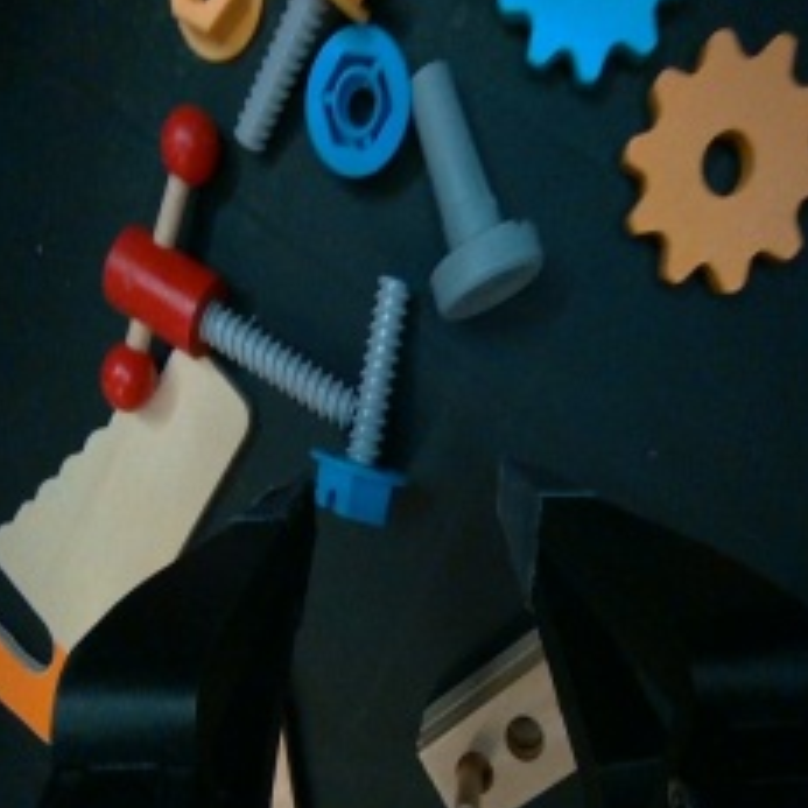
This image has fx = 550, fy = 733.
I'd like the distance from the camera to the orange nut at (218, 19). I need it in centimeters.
In this image, the depth of the orange nut at (218, 19) is roughly 17.9 cm.
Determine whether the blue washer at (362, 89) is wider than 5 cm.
no
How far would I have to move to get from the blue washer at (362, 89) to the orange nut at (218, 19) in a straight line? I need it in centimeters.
The vector from the blue washer at (362, 89) to the orange nut at (218, 19) has a length of 5.1 cm.
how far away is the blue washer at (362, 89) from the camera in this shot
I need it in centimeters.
The blue washer at (362, 89) appears at a camera distance of 17.6 cm.
